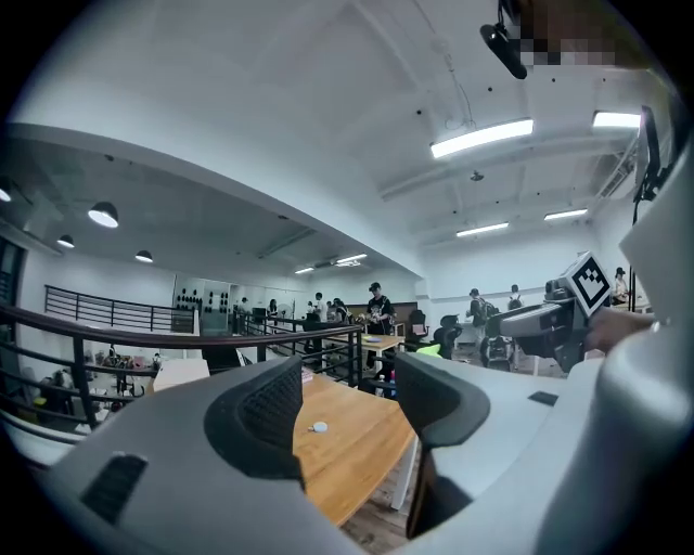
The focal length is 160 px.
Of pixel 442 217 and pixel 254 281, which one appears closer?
pixel 442 217

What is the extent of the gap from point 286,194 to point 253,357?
4636 mm

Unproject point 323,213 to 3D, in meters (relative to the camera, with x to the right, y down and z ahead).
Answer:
(-0.274, -0.697, 1.732)

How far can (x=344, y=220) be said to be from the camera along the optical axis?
201.5cm

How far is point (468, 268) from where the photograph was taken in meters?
4.21

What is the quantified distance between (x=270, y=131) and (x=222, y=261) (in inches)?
207.37

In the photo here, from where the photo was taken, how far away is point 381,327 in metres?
2.77

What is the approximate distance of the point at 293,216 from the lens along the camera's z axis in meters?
1.55

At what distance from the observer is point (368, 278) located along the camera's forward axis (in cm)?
611.2

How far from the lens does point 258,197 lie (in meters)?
1.22

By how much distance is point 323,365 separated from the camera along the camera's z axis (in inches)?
99.49

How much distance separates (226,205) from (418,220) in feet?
15.62

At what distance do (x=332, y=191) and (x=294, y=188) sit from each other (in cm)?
62.1

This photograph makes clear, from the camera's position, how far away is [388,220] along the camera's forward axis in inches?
127.91

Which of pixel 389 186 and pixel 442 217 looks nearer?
pixel 389 186

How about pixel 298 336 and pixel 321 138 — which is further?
pixel 321 138

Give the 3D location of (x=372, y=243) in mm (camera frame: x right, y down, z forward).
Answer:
(375, -509, 2508)

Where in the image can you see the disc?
(318, 428)
